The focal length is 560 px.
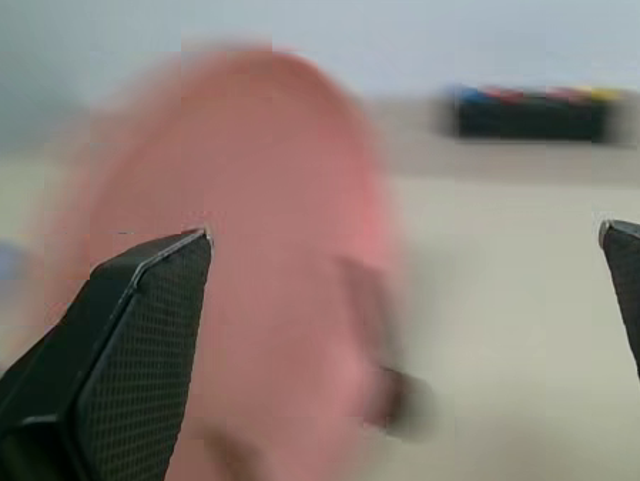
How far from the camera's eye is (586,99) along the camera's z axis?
1.521ft

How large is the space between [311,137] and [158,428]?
184 millimetres

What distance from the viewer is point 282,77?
0.222 m

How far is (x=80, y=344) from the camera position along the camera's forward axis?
2.55 inches

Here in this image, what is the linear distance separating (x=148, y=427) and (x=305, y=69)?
180 millimetres

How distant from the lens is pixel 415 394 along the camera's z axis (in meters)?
0.280

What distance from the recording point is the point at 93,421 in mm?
62

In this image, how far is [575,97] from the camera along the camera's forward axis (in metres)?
0.471

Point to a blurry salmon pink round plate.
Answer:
(250,254)

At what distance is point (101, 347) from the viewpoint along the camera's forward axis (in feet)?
0.212

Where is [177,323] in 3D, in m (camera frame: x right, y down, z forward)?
(-0.021, 0.012, 0.087)

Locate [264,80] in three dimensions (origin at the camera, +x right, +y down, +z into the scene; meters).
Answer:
(-0.021, -0.062, 0.216)

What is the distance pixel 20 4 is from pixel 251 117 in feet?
2.775

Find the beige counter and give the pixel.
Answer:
[520,338]

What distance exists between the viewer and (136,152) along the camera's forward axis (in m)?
0.161
